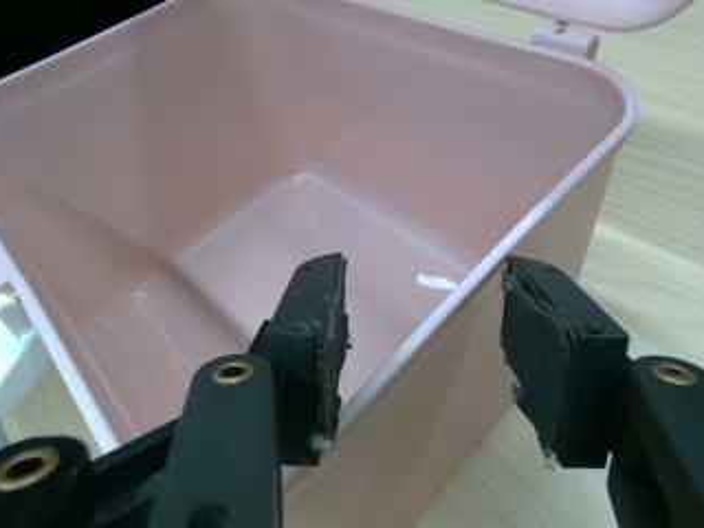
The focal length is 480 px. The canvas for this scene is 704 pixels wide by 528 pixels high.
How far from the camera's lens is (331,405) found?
0.256 ft

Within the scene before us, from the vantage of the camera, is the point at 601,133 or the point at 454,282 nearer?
the point at 601,133

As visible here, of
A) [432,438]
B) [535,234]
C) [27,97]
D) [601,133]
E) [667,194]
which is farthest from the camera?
[667,194]

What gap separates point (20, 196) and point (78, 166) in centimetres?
2.8

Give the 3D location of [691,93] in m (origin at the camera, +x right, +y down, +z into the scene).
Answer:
(0.234, -0.118, 0.312)

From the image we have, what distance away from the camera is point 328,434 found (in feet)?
0.25

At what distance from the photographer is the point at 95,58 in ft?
0.74

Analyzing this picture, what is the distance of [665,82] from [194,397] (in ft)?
1.26

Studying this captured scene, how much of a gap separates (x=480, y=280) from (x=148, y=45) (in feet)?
0.72

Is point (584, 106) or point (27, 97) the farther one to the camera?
point (27, 97)

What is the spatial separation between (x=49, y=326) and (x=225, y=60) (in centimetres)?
20.5

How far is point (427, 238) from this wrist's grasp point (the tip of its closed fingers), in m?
0.16

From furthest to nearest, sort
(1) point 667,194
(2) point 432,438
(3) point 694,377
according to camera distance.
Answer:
(1) point 667,194
(2) point 432,438
(3) point 694,377

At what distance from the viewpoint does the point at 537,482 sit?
183 mm

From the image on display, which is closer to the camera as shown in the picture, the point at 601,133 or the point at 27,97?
the point at 601,133

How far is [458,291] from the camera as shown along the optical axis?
3.72 inches

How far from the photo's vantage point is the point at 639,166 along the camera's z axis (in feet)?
0.92

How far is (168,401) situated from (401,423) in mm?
167

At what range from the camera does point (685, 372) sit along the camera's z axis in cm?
6.3

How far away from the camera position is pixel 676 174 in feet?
0.88

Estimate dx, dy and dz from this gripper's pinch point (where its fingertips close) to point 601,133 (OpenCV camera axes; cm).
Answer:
(7.0, -5.2, 4.8)

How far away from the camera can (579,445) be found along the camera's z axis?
7.2 centimetres

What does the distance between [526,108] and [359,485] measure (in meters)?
0.15

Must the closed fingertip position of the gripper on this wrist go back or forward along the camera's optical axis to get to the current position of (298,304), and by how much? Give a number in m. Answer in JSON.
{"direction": "back", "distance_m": 0.031}

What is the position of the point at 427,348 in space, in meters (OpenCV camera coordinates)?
(0.015, 0.016, 0.092)

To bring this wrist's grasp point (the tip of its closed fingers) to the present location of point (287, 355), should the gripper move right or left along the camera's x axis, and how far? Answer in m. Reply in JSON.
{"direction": "left", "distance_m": 0.026}

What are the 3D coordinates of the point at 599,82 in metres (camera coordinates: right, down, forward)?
(0.083, -0.061, 0.154)
